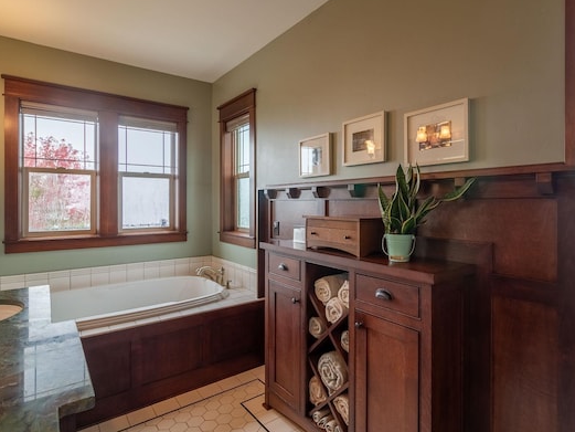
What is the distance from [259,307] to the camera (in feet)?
9.22

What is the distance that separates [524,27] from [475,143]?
47 centimetres

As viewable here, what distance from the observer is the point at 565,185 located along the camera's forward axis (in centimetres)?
119

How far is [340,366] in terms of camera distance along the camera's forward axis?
173 cm

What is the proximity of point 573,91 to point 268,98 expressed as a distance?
217 centimetres

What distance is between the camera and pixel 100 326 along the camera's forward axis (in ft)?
7.38

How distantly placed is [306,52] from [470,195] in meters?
1.65

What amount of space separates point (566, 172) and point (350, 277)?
3.00 feet

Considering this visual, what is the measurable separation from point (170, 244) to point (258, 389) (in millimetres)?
1858

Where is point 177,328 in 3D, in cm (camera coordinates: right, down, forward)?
(-78, 80, 243)

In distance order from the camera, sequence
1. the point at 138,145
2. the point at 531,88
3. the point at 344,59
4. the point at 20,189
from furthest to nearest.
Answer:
the point at 138,145 → the point at 20,189 → the point at 344,59 → the point at 531,88

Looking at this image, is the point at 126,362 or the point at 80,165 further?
the point at 80,165

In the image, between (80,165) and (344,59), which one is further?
(80,165)

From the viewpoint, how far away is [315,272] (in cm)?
189

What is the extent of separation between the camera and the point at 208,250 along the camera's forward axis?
3874mm

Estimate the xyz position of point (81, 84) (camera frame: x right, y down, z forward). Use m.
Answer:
(-1.91, -1.22, 3.13)

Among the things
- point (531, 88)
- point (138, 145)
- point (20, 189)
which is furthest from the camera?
point (138, 145)

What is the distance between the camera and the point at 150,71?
3.48 metres

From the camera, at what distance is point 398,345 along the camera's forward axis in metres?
1.36

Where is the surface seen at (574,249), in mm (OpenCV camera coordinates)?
(1028, 118, 1187)

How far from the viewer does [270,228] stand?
2756 mm

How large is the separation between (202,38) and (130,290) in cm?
241
